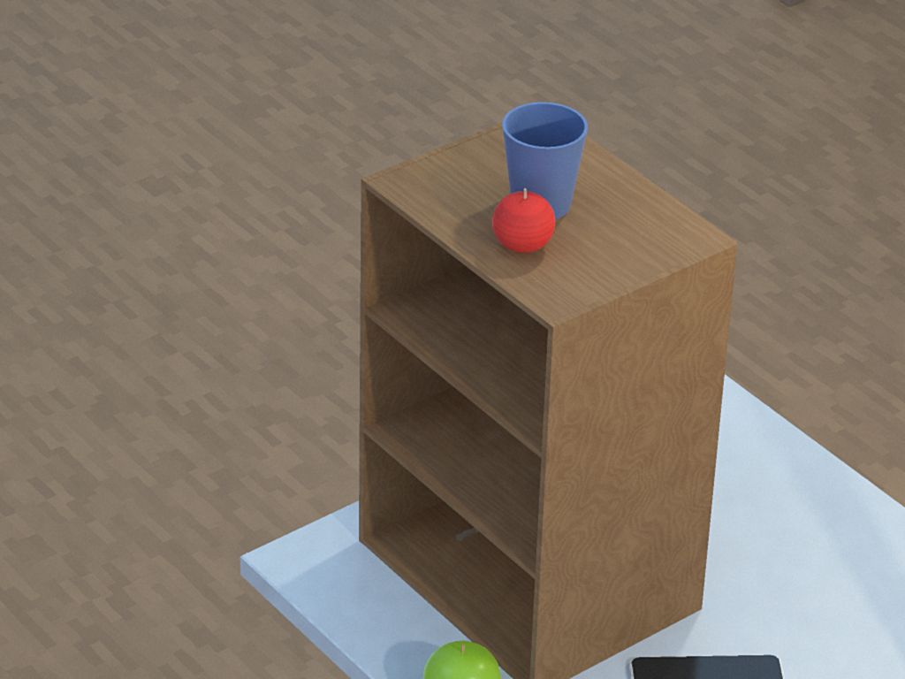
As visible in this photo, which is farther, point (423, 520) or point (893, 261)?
point (893, 261)

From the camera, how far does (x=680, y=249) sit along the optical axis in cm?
296.1

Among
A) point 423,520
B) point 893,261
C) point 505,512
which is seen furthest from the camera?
point 893,261

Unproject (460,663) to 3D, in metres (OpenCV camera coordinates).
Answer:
(0.008, 0.326, 3.075)

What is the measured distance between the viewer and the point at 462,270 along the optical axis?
10.470 ft

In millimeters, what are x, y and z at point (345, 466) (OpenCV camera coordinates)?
(-157, 186, 4478)

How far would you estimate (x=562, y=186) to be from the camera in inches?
116.89

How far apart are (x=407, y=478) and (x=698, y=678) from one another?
39.6cm

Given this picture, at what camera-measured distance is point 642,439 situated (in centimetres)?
303.3

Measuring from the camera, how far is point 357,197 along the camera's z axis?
16.520ft

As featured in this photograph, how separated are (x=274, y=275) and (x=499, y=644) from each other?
1.748 meters

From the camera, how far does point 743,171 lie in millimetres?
5123

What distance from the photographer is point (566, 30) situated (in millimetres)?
5474

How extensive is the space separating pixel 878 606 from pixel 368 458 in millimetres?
567

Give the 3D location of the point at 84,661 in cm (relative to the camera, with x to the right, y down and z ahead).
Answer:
(-49.8, 43.5, 413.3)

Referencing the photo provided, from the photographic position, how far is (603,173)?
306.3 cm

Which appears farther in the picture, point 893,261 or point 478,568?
point 893,261

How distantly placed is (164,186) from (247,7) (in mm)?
586

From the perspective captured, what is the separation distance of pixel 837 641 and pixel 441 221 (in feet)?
2.109

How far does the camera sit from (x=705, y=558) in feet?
10.532

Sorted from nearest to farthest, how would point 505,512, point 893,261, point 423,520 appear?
point 505,512, point 423,520, point 893,261

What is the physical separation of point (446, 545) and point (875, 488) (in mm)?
494
